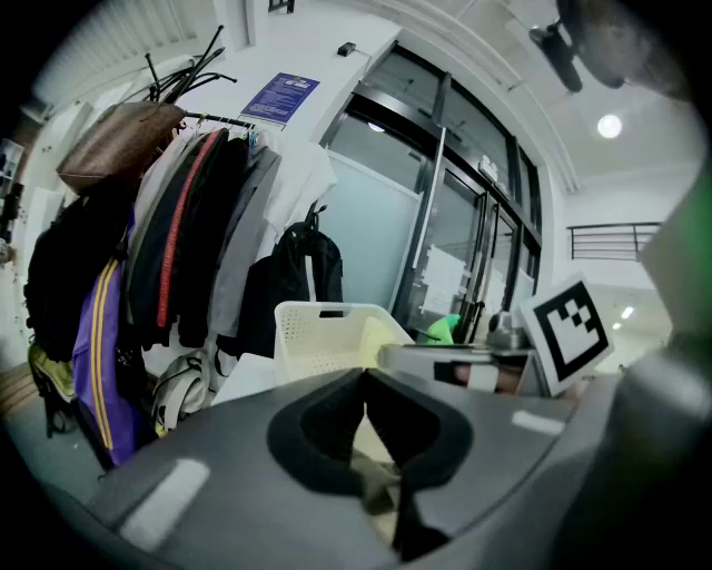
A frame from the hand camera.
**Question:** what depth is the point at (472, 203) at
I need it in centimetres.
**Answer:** 154.6 centimetres

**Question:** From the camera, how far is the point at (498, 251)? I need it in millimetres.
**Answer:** 1717 millimetres

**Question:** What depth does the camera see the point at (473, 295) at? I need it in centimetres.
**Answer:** 154.4 centimetres

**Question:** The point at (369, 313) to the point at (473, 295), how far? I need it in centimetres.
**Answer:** 161.0 centimetres

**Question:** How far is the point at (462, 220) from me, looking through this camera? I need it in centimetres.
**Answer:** 149.9 centimetres

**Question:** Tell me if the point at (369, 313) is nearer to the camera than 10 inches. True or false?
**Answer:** False

